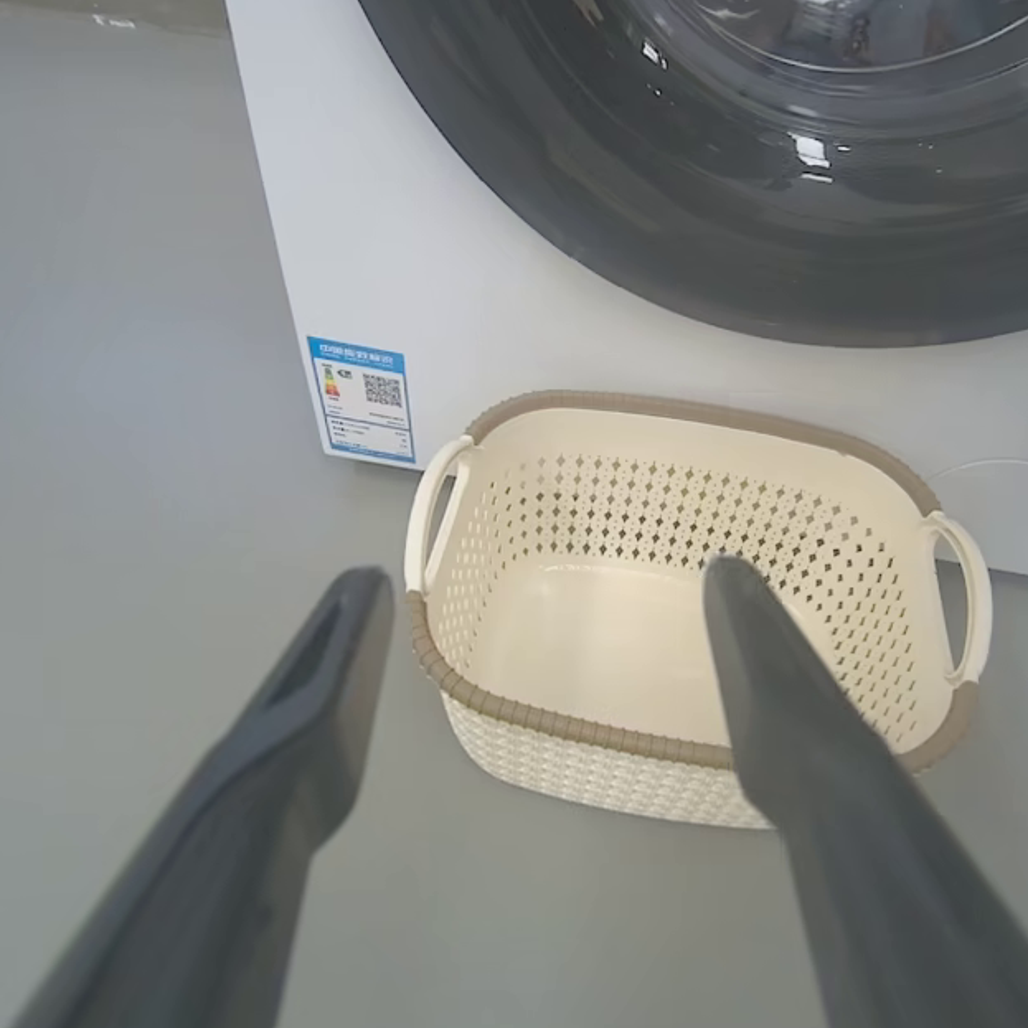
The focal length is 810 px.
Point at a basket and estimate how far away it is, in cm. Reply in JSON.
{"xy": [611, 485], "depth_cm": 53.2}
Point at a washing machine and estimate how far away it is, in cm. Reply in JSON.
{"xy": [934, 159], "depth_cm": 35.8}
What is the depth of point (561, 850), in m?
0.432
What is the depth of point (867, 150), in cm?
36.5
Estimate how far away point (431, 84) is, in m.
0.353
